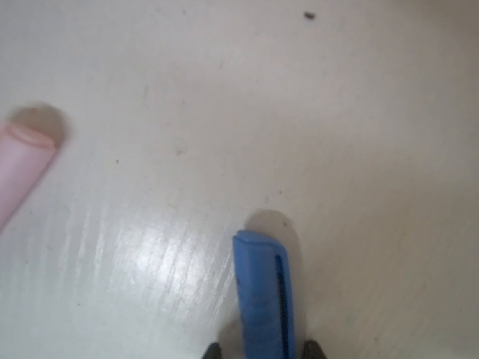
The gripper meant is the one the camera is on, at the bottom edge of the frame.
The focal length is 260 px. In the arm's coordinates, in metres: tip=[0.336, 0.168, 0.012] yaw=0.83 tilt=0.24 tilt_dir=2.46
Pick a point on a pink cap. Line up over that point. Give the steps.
Pink cap: pixel (5, 168)
Going straight down, the gripper lands at: (260, 358)
Gap right in the image ≈ -0.069 m
Gap up in the image ≈ 0.064 m
Image right, in the arm's axes = (cos(yaw), sin(yaw)) = (cos(0.83), sin(0.83)) = (0.675, 0.738)
Image up, in the arm's axes = (-sin(yaw), cos(yaw)) = (-0.738, 0.675)
Move = gap right × image right + gap up × image up = -0.069 × (0.675, 0.738) + 0.064 × (-0.738, 0.675) = (-0.094, -0.008) m
Goal = tip + move = (0.336, 0.168) + (-0.094, -0.008) = (0.242, 0.160) m
Length of the move = √((-0.094)² + (-0.008)²) = 0.094 m
Already lined up (within 0.02 m)? 0.094 ≥ 0.02, so no
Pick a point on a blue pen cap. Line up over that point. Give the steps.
Blue pen cap: pixel (260, 255)
Going straight down, the gripper lands at: (260, 358)
Gap right in the image ≈ 0.001 m
Gap up in the image ≈ 0.040 m
Image right, in the arm's axes = (cos(yaw), sin(yaw)) = (cos(0.83), sin(0.83)) = (0.675, 0.738)
Image up, in the arm's axes = (-sin(yaw), cos(yaw)) = (-0.738, 0.675)
Move = gap right × image right + gap up × image up = 0.001 × (0.675, 0.738) + 0.040 × (-0.738, 0.675) = (-0.029, 0.028) m
Goal = tip + move = (0.336, 0.168) + (-0.029, 0.028) = (0.307, 0.196) m
Length of the move = √((-0.029)² + 0.028²) = 0.040 m
Already lined up (within 0.02 m)? 0.040 ≥ 0.02, so no
